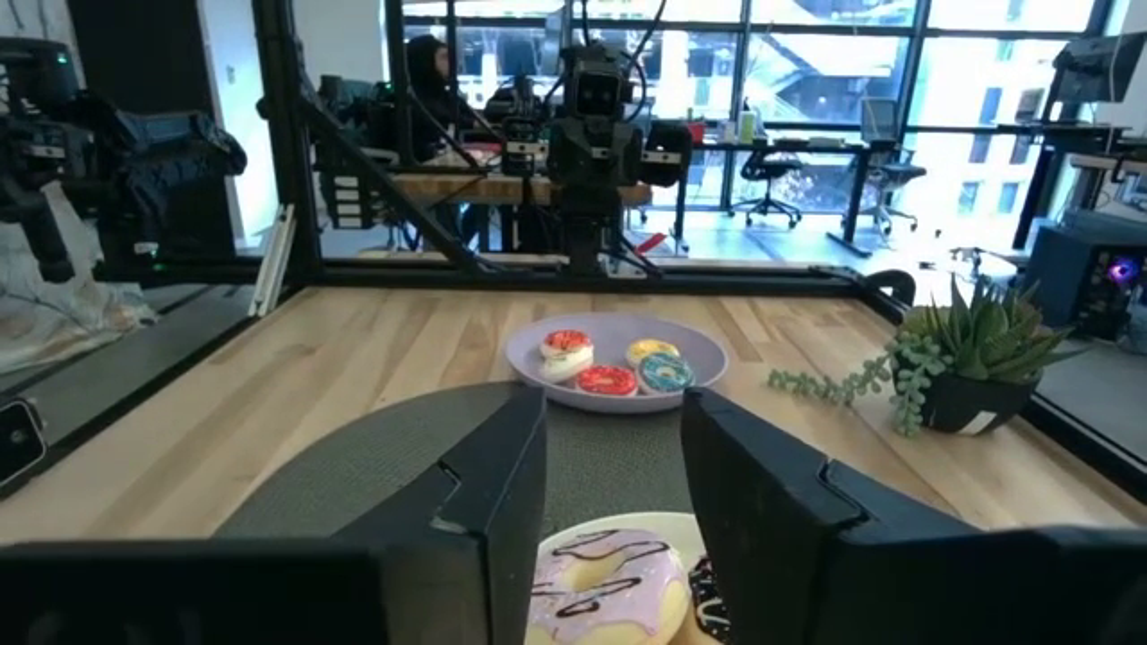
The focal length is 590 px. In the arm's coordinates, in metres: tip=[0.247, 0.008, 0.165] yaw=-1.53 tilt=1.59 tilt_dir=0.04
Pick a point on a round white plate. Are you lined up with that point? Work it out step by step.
Round white plate: pixel (674, 520)
Spot straight below the gripper: below the picture
Offset right in the picture ≈ 0.043 m
Offset up in the picture ≈ 0.172 m
Picture right, in the arm's axes = (cos(yaw), sin(yaw)) = (cos(-1.53), sin(-1.53)) = (0.041, -0.999)
Picture up, in the arm's axes = (-sin(yaw), cos(yaw)) = (0.999, 0.041)
Move = offset right × picture right + offset up × picture up = 0.043 × (0.041, -0.999) + 0.172 × (0.999, 0.041) = (0.174, -0.036) m
Goal = tip + move = (0.247, 0.008) + (0.174, -0.036) = (0.421, -0.028) m
Length of the move = √(0.174² + (-0.036)²) = 0.178 m
Lined up (within 0.02 m)? 0.178 ≥ 0.02, so no
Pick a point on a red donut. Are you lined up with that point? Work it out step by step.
Red donut: pixel (606, 378)
Spot straight below the gripper: below the picture
Offset right in the picture ≈ 0.013 m
Offset up in the picture ≈ 0.339 m
Picture right, in the arm's axes = (cos(yaw), sin(yaw)) = (cos(-1.53), sin(-1.53)) = (0.041, -0.999)
Picture up, in the arm's axes = (-sin(yaw), cos(yaw)) = (0.999, 0.041)
Move = offset right × picture right + offset up × picture up = 0.013 × (0.041, -0.999) + 0.339 × (0.999, 0.041) = (0.339, 0.001) m
Goal = tip + move = (0.247, 0.008) + (0.339, 0.001) = (0.586, 0.009) m
Length of the move = √(0.339² + 0.001²) = 0.339 m
Lined up (within 0.02 m)? 0.339 ≥ 0.02, so no
